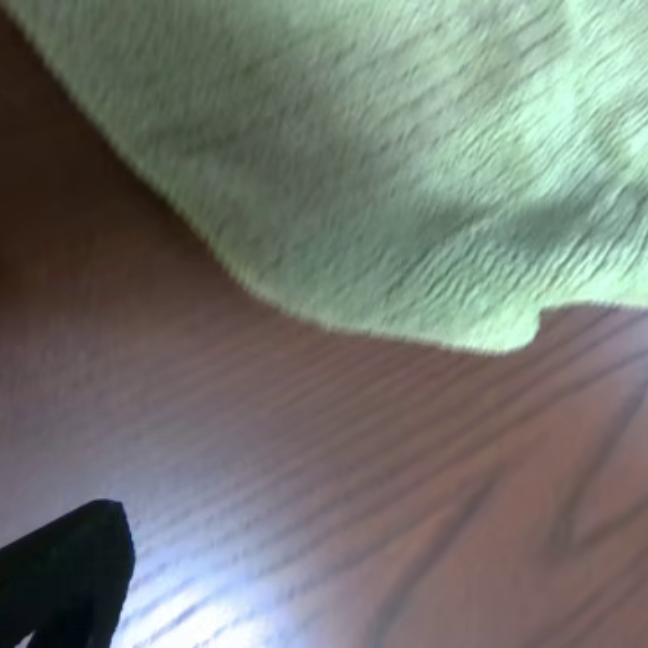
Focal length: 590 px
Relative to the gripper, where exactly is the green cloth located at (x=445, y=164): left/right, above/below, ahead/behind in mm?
18 mm right; 36 mm up; 121 mm forward.
